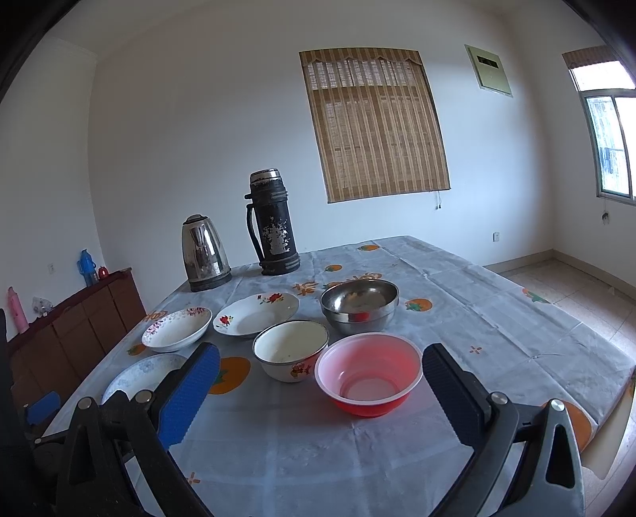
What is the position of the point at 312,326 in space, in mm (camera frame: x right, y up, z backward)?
(-11, -77, -354)

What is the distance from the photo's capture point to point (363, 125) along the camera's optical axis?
1.82 metres

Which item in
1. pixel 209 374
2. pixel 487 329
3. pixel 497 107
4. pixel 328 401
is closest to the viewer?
pixel 209 374

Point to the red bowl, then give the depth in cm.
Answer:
[368,374], 28.7 cm

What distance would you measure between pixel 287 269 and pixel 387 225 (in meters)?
1.54

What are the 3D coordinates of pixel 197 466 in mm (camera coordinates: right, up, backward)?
(-131, -205, -174)

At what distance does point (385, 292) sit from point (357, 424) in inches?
9.04

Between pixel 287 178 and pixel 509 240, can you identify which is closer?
pixel 287 178

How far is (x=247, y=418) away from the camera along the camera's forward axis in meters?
0.25

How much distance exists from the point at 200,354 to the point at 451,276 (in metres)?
0.57

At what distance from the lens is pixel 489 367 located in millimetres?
242

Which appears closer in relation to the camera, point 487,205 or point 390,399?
point 390,399

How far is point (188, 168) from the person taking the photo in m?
1.81

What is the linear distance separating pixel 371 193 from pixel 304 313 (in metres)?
1.77

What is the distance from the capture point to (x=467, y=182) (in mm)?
1974

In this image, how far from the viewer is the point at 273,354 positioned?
351 millimetres

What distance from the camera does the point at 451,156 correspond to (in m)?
1.90

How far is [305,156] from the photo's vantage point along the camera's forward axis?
1866mm
